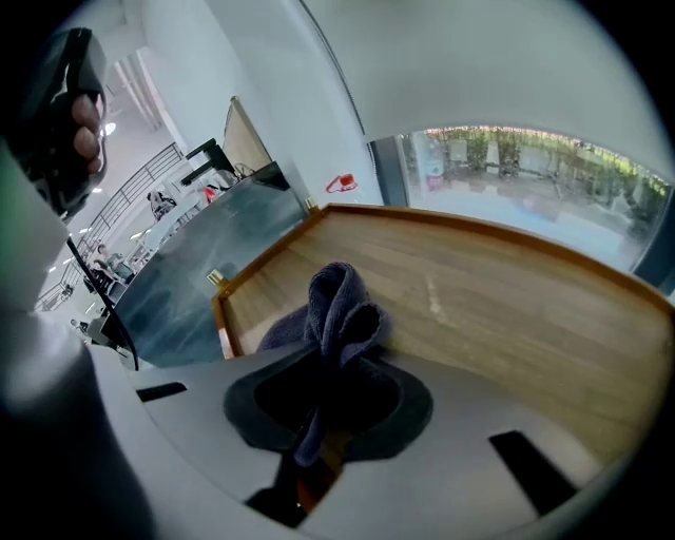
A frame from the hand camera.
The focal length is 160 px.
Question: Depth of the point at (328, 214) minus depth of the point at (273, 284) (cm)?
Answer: roughly 10 cm

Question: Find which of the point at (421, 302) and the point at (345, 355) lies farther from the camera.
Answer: the point at (421, 302)

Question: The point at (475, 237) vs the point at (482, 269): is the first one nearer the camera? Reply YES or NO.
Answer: NO

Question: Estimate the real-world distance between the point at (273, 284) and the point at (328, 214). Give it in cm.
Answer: roughly 19 cm

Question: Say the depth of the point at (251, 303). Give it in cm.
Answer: roughly 21 cm

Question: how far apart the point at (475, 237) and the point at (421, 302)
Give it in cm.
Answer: roughly 11 cm

